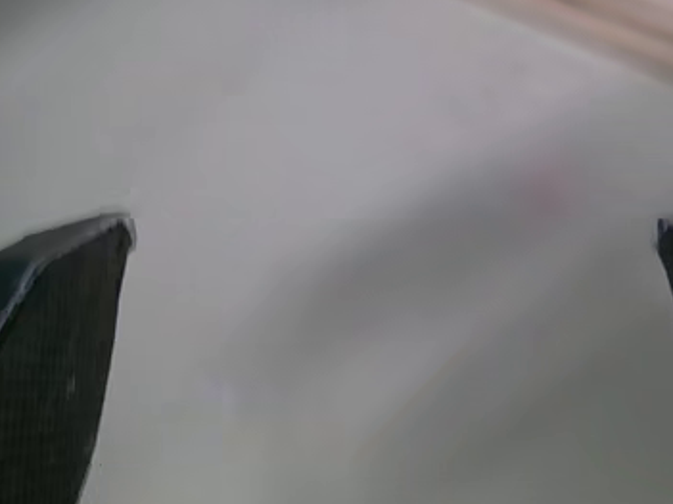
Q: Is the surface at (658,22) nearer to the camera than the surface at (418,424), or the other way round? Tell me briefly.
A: the surface at (418,424)
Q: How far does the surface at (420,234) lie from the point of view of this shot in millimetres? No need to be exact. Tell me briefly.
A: 187 mm from the camera.
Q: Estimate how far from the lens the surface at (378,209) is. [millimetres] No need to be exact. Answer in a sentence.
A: The camera is 193 mm from the surface at (378,209).
